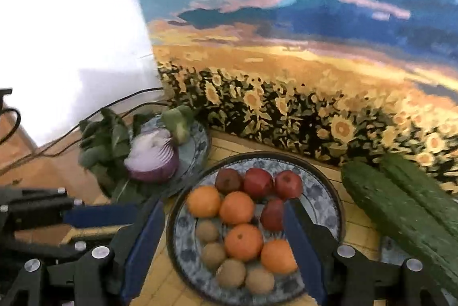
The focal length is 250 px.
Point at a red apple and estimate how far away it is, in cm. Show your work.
Location: (288, 184)
Edge pixels: (274, 185), (302, 185)
Size in the image = 302 - 274 = 28 px
Actual size ≈ 2.7 cm
Depth = focal length · actual size / size in the image = 250 · 2.7 / 28 = 24.1 cm
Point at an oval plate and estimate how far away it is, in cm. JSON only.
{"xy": [321, 202], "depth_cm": 23.3}
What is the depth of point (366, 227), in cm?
21.0
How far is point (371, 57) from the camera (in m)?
0.180
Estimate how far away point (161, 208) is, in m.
0.109
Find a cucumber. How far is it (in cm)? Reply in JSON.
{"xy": [397, 216], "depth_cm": 16.1}
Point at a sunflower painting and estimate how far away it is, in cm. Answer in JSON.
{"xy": [332, 16], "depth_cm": 18.0}
